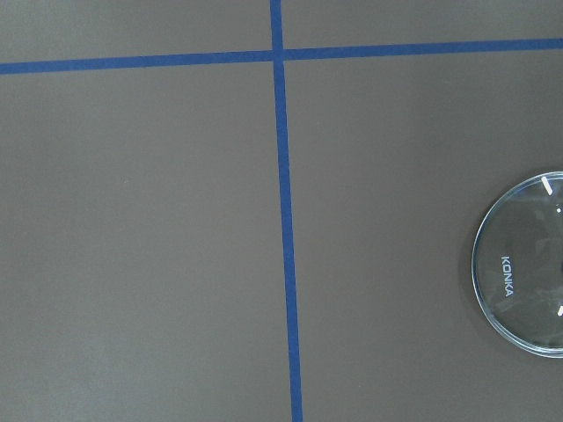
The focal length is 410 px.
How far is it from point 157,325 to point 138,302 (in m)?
0.028

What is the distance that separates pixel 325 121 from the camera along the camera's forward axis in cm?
38.0

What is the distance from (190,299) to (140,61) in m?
0.225

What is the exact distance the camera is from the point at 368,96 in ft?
1.246

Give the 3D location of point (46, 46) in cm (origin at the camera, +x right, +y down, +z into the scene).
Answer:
(-21.6, -15.3, 37.4)

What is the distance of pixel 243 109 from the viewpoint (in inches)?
14.90

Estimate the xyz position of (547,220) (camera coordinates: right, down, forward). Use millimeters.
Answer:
(247, 7, 378)

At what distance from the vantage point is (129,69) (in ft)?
1.232

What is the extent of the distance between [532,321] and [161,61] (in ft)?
1.381

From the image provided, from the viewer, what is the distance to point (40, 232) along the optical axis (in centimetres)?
37.9

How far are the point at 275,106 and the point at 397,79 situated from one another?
0.116m

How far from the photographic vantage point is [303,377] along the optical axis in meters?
0.387

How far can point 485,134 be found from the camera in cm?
38.3

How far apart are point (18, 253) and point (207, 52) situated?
256 mm

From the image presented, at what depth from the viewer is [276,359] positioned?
386 mm

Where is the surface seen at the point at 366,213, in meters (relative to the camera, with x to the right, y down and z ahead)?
(0.080, 0.000, 0.383)

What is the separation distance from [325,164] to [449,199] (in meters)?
0.121

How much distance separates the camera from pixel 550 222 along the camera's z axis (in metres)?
0.378
